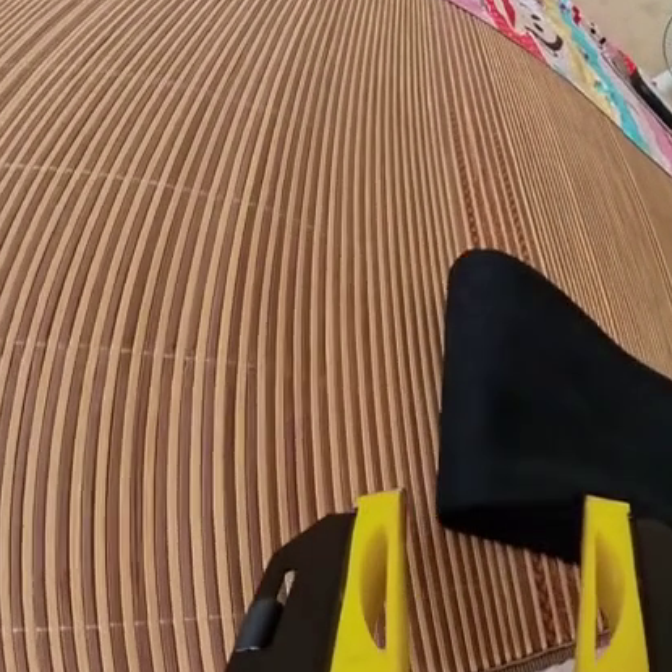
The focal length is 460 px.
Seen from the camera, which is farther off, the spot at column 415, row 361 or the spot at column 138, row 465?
the spot at column 415, row 361
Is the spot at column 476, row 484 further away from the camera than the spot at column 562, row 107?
no
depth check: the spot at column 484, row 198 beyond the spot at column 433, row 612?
yes
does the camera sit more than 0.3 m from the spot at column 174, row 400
no
